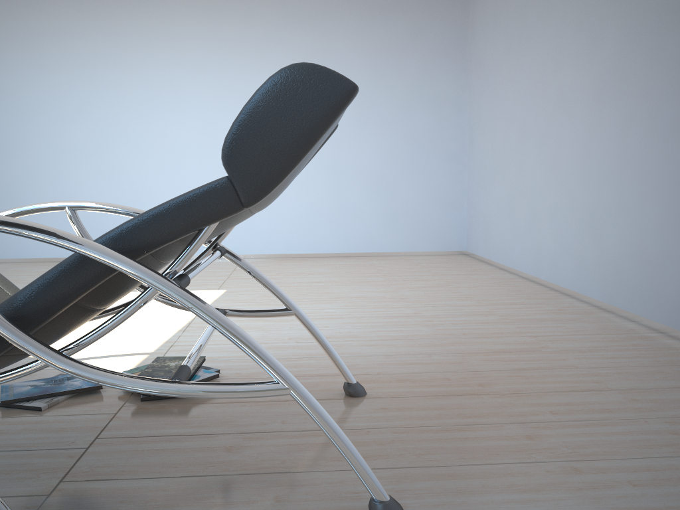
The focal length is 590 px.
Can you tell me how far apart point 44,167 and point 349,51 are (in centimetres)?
323

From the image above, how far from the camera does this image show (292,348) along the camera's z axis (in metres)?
2.60

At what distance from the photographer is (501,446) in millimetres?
1598

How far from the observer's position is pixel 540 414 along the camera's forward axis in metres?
1.82

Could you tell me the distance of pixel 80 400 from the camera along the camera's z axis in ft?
6.52

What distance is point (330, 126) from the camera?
3.90 ft

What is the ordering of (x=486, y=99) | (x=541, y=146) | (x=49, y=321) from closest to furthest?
(x=49, y=321) < (x=541, y=146) < (x=486, y=99)

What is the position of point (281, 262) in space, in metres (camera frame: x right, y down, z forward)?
(-0.56, 0.07, 5.66)

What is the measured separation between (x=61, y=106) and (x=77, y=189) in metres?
0.81

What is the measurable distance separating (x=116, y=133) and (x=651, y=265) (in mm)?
4896

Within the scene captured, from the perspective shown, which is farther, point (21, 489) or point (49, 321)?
point (21, 489)

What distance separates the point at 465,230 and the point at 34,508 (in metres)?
5.29

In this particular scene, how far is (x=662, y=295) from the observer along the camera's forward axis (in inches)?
111

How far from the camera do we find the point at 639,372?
2.22 meters

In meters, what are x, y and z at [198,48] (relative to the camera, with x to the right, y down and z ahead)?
(-1.38, -2.02, 5.76)

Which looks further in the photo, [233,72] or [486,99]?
[233,72]

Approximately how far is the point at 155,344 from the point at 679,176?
2.50 metres

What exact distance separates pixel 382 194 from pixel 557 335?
3.46 metres

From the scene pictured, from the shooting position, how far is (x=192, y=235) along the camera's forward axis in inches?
51.7

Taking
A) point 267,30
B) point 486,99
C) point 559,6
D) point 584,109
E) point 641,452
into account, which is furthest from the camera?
point 267,30

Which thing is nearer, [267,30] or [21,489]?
[21,489]

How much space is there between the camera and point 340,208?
19.8 ft

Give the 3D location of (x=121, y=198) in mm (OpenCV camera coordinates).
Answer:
(-2183, -566, 5875)
